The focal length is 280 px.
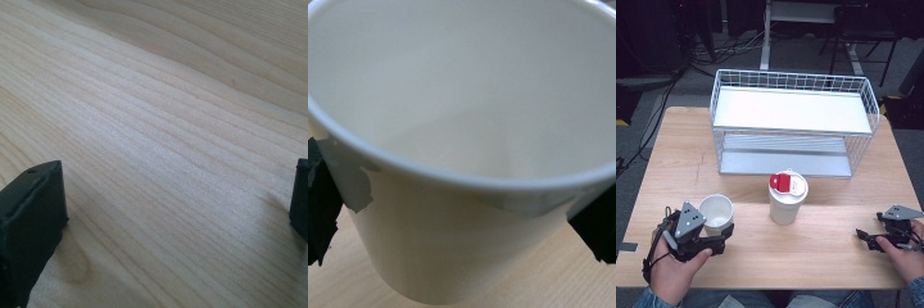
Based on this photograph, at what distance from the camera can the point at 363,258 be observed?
0.189 meters

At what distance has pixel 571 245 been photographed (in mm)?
223

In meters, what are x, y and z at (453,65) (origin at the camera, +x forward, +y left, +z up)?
(0.104, 0.003, 0.033)

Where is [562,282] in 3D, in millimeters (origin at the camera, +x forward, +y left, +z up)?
(203, -69, -90)

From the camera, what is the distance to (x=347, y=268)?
7.20 inches

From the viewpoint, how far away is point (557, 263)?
0.694 feet

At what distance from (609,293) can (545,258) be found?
0.044m

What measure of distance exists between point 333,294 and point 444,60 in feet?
0.535

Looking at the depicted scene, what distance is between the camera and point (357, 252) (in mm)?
191

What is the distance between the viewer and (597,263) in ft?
0.709

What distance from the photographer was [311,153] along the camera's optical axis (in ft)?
0.261

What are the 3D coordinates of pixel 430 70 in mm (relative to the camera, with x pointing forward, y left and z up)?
(102, 12, 31)

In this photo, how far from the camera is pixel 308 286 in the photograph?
172 millimetres

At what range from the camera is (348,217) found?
0.672 ft
